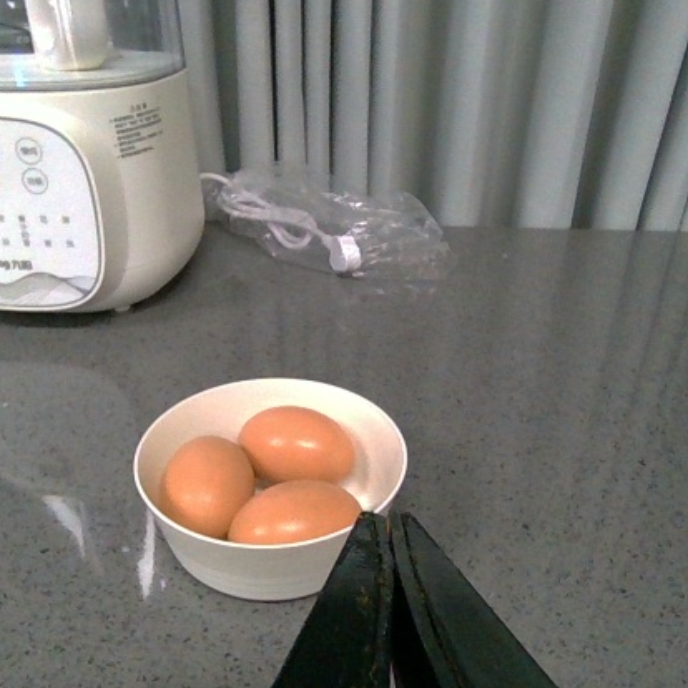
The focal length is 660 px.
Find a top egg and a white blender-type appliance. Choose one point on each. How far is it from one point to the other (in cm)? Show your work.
Top egg: pixel (289, 441), depth ≈ 31.3 cm
White blender-type appliance: pixel (39, 165), depth ≈ 41.9 cm
Offset across the image ≈ 23.4 cm
Depth offset = 41.9 - 31.3 = 10.6 cm
Total distance = √(offset across the image² + depth offset²) = √(23.4² + 10.6²) = 25.7 cm
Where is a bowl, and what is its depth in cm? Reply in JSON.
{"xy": [286, 572], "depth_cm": 25.8}
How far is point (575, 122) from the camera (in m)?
0.659
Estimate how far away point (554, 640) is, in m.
0.264
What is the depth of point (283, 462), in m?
0.311
